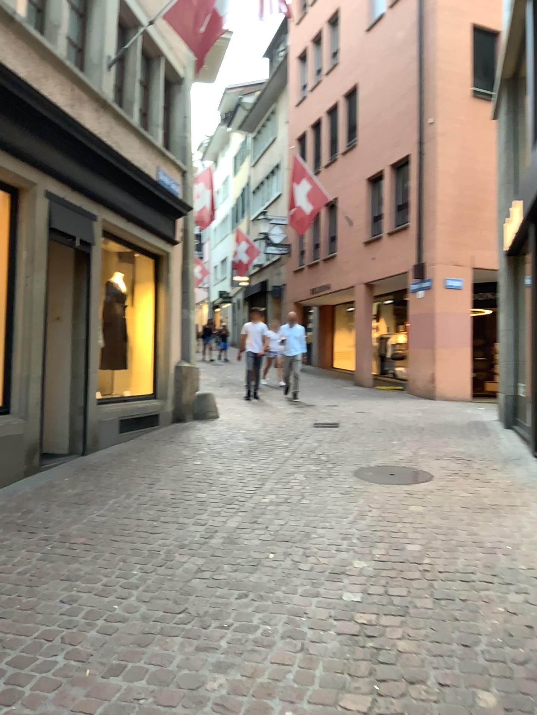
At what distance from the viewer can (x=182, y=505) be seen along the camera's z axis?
4.47m

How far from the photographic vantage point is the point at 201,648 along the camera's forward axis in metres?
2.46

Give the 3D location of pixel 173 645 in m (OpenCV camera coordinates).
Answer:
(-0.39, 1.23, 2.48)

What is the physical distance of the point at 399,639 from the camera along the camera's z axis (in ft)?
8.19

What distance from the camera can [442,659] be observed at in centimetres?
235

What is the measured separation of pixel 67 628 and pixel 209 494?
2197 mm

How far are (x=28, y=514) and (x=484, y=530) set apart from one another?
307cm

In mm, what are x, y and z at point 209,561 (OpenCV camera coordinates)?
(-327, 1204, 3391)

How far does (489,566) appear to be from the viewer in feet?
10.6

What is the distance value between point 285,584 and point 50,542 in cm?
153

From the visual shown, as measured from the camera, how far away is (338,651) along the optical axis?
7.95 ft

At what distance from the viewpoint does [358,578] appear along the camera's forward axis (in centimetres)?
313

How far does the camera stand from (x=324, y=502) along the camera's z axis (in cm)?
451

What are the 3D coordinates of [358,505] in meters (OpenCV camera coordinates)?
(0.67, 1.15, 4.41)

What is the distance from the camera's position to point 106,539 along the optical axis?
3.72 m
